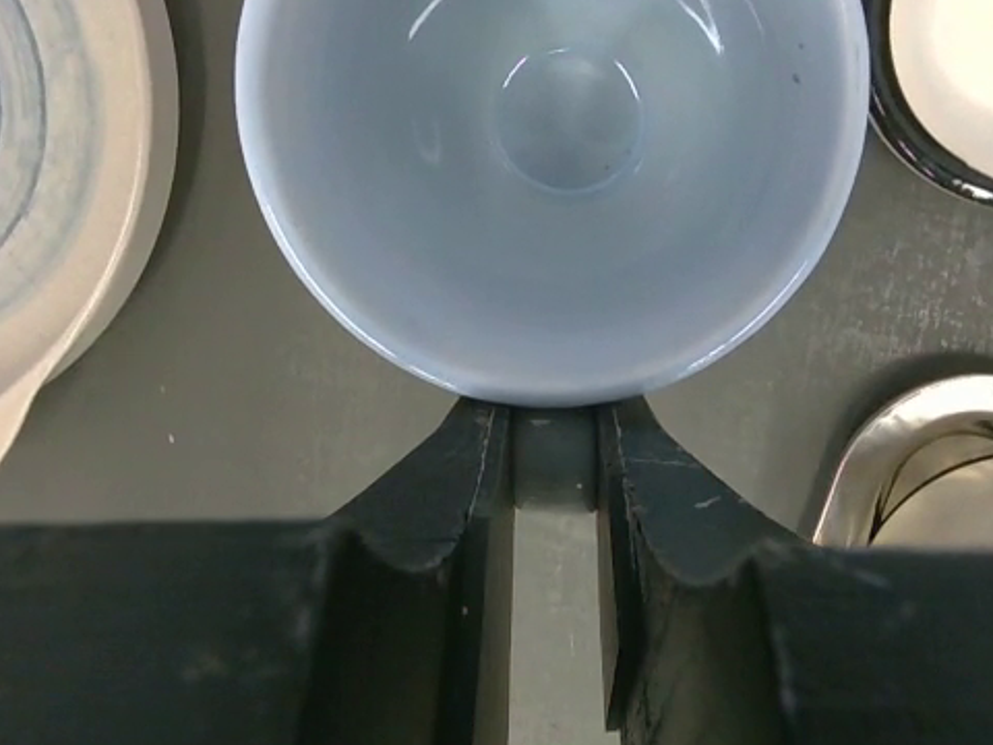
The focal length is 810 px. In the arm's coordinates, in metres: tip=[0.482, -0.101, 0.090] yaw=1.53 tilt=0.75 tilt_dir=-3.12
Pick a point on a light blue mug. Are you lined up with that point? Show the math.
Light blue mug: pixel (553, 71)
Where the gripper would land, going straight down: (557, 384)
Offset right in the image: about -0.001 m
Offset up in the image: about 0.057 m
Image right, in the arm's axes = (cos(yaw), sin(yaw)) = (cos(1.53), sin(1.53)) = (0.041, 0.999)
Image up, in the arm's axes = (-sin(yaw), cos(yaw)) = (-0.999, 0.041)
Move = offset right * image right + offset up * image up = -0.001 * (0.041, 0.999) + 0.057 * (-0.999, 0.041) = (-0.057, 0.001) m
New position = tip + move = (0.482, -0.101) + (-0.057, 0.001) = (0.425, -0.100) m
Distance to move = sqrt((-0.057)^2 + 0.001^2) = 0.057 m
Lined up (within 0.02 m)? 0.057 >= 0.02, so no
